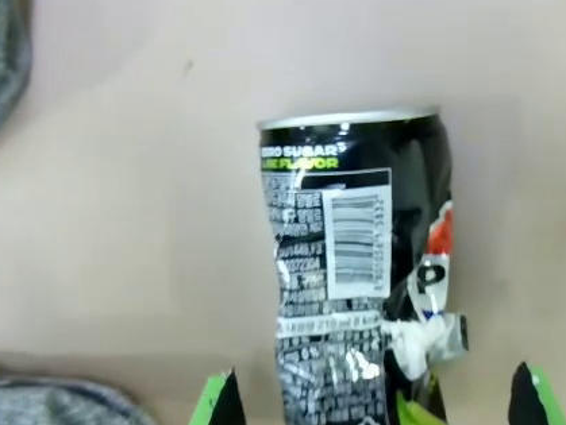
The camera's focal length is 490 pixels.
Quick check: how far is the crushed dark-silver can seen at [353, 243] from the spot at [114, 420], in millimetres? 122 mm
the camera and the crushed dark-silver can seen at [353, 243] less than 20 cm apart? Yes
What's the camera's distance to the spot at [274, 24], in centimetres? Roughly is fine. 16 cm
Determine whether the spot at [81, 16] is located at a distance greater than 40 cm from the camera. No
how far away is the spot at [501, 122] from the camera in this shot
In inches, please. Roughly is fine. 6 in
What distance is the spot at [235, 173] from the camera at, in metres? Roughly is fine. 0.16 m
